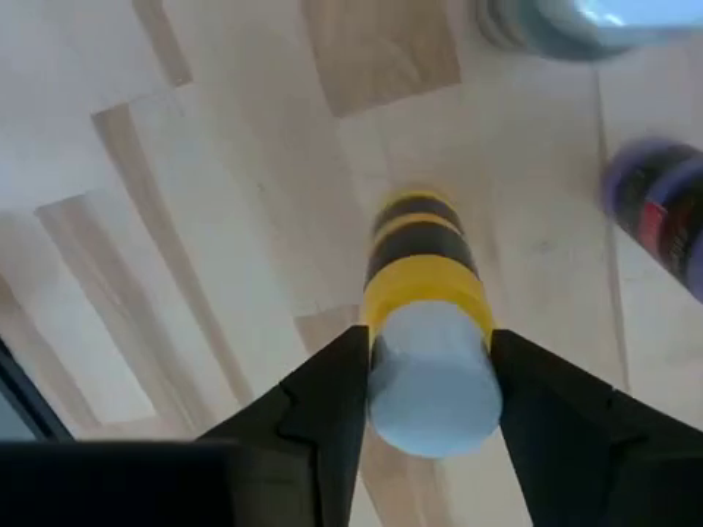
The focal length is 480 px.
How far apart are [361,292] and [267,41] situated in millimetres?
98

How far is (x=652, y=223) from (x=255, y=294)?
149mm

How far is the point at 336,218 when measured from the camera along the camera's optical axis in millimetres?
186

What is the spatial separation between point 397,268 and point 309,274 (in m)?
0.084

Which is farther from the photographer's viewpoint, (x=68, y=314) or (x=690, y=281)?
(x=68, y=314)

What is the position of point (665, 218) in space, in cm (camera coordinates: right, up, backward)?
(8.6, 1.2, -12.3)

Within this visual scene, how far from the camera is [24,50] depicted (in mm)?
177

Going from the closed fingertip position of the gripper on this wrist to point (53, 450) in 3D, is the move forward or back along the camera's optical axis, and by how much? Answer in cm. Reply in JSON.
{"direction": "back", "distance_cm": 7.0}

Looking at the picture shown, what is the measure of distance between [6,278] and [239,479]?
0.229 metres

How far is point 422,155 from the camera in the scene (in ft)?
0.560

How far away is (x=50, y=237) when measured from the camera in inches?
8.19

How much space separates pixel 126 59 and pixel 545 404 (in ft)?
0.571

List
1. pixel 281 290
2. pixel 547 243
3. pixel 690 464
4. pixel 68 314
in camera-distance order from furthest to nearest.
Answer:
pixel 68 314 > pixel 281 290 > pixel 547 243 > pixel 690 464

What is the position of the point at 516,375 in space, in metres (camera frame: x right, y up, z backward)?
(0.031, -0.021, -0.087)

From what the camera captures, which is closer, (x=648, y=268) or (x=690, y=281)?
(x=690, y=281)

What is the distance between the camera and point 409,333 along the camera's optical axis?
0.094m

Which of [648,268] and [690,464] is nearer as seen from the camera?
[690,464]

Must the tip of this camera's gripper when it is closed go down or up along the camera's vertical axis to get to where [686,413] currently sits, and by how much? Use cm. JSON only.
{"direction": "down", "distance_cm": 4.8}

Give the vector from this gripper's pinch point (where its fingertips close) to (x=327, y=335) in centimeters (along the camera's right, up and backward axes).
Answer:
(-2.9, -1.2, -10.1)

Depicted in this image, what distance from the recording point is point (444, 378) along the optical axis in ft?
0.283

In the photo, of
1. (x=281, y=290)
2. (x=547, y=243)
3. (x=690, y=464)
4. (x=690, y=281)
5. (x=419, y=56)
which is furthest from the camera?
(x=281, y=290)

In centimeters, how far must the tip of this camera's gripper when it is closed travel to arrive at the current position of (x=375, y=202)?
8.5

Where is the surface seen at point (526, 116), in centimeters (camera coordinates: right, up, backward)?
(6.0, 5.1, -16.0)

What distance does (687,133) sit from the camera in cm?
15.4

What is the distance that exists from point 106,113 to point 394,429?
0.524ft

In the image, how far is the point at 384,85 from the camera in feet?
0.535

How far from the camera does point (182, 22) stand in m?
0.165
